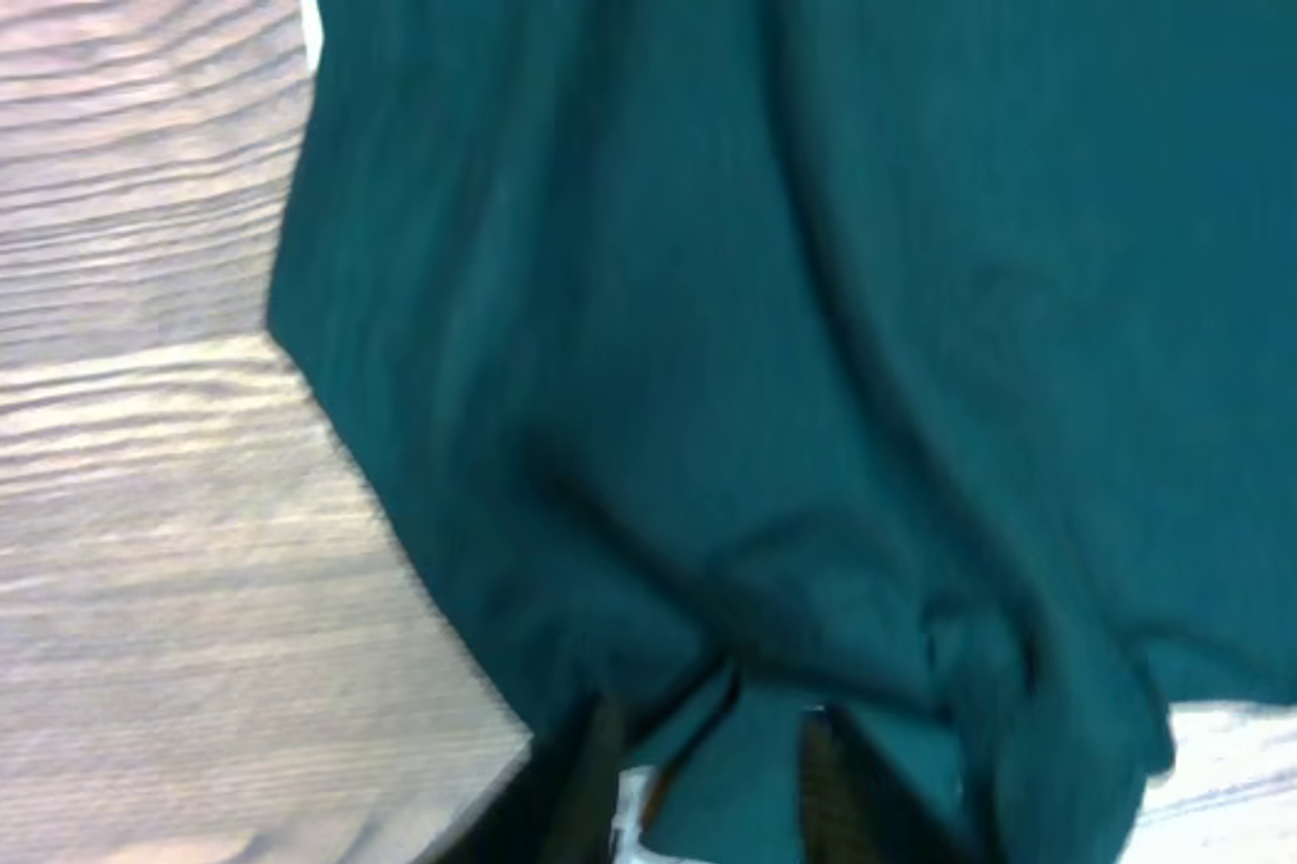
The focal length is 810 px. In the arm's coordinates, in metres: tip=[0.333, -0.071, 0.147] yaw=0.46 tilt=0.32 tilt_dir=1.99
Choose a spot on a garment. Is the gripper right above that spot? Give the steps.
Garment: pixel (897, 345)
Spot straight below the gripper: (706, 486)
Error right in the picture ≈ 0.057 m
Error up in the picture ≈ 0.044 m
Picture right, in the arm's axes = (cos(yaw), sin(yaw)) = (cos(0.46), sin(0.46)) = (0.896, 0.444)
Picture up, in the arm's axes = (-sin(yaw), cos(yaw)) = (-0.444, 0.896)
Move = error right * picture right + error up * picture up = 0.057 * (0.896, 0.444) + 0.044 * (-0.444, 0.896) = (0.032, 0.065) m
New position = tip + move = (0.333, -0.071) + (0.032, 0.065) = (0.365, -0.006) m
Length of the move = sqrt(0.032^2 + 0.065^2) = 0.072 m
Lined up (within 0.02 m)? 0.072 >= 0.02, so no
